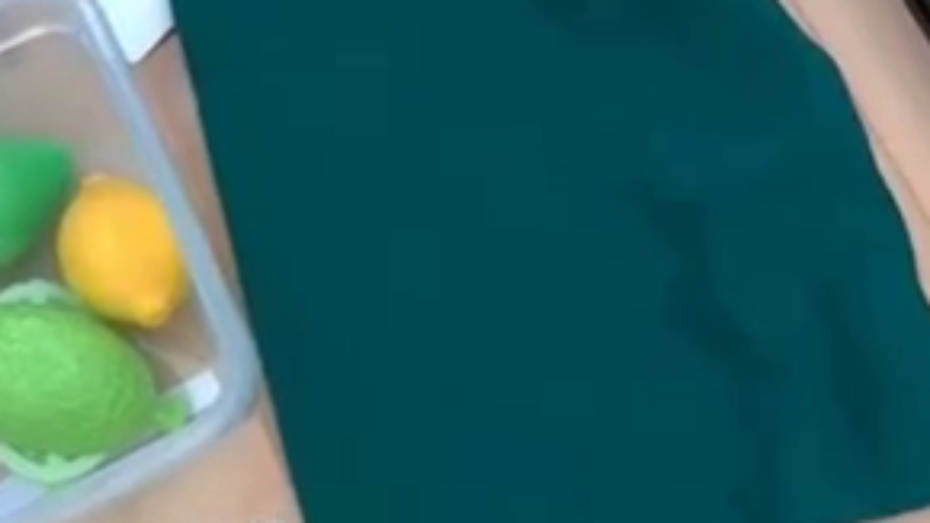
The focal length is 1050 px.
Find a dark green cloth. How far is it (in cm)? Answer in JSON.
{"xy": [617, 367], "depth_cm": 36.1}
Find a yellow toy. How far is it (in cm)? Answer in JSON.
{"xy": [117, 239], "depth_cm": 34.1}
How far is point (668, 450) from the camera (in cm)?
35.4
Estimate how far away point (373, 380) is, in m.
0.366
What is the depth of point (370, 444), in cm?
36.2
